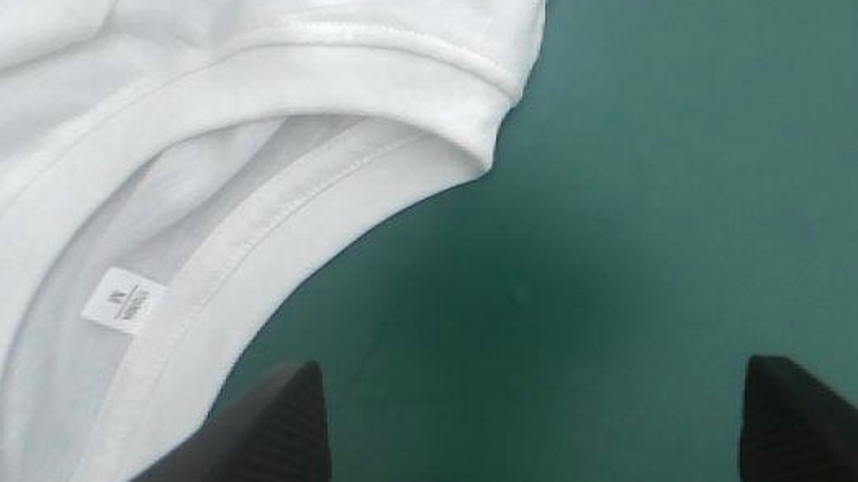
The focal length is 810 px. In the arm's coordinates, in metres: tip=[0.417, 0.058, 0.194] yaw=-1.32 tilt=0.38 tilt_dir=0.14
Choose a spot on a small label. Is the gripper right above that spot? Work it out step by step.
Small label: pixel (125, 300)
Going straight down, the gripper lands at: (504, 323)
Offset right in the picture: about -0.104 m
Offset up in the picture: about 0.005 m
Picture right, in the arm's axes = (cos(yaw), sin(yaw)) = (cos(-1.32), sin(-1.32)) = (0.248, -0.969)
Picture up, in the arm's axes = (-sin(yaw), cos(yaw)) = (0.969, 0.248)
Move = offset right * picture right + offset up * picture up = -0.104 * (0.248, -0.969) + 0.005 * (0.969, 0.248) = (-0.021, 0.102) m
Goal = tip + move = (0.417, 0.058) + (-0.021, 0.102) = (0.396, 0.160) m
Distance to move = sqrt((-0.021)^2 + 0.102^2) = 0.104 m
Lined up (within 0.02 m)? 0.104 >= 0.02, so no
